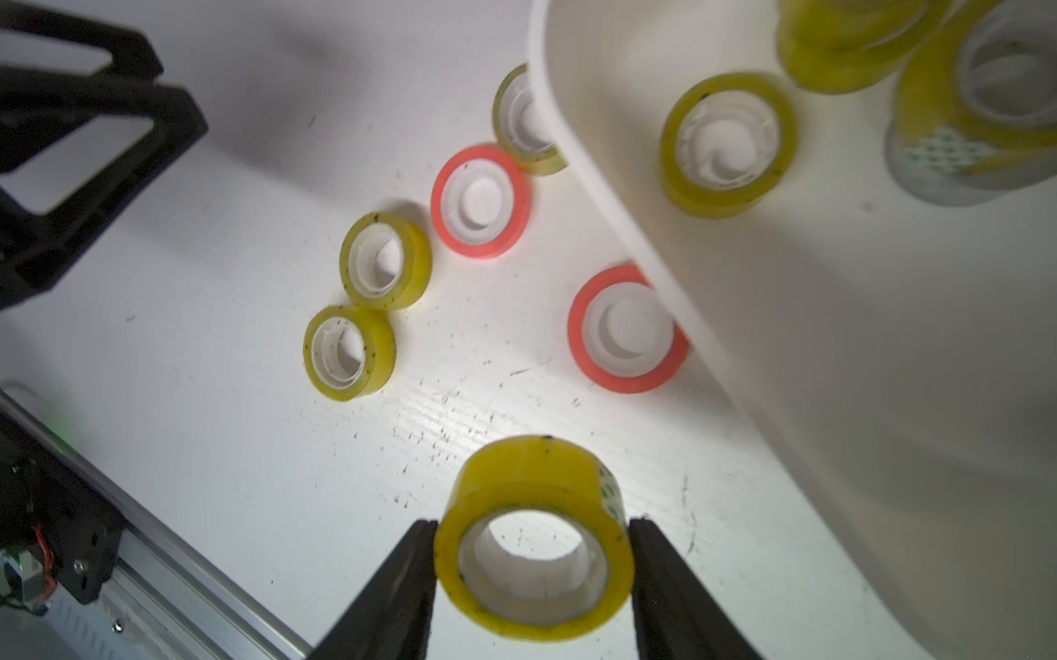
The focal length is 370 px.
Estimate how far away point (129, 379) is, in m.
0.276
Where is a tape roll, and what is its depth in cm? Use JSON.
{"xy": [530, 599], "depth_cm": 9.7}
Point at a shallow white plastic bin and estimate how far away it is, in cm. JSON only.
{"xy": [864, 308], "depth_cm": 14.7}
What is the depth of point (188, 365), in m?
0.258
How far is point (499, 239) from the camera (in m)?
0.183
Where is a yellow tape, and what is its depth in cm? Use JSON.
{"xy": [343, 374], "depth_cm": 21.1}
